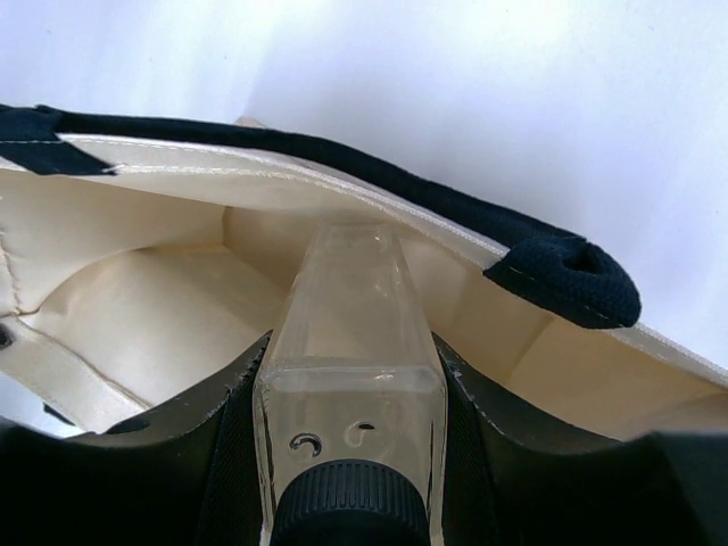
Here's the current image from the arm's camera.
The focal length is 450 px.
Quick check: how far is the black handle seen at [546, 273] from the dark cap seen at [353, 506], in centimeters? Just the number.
6.9
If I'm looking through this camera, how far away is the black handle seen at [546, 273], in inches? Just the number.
4.2
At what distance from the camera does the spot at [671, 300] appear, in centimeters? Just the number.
33.7
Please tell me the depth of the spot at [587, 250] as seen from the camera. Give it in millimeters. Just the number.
111
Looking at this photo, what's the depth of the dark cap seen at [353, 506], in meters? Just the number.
0.087
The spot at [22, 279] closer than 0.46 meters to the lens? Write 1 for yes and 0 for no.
1
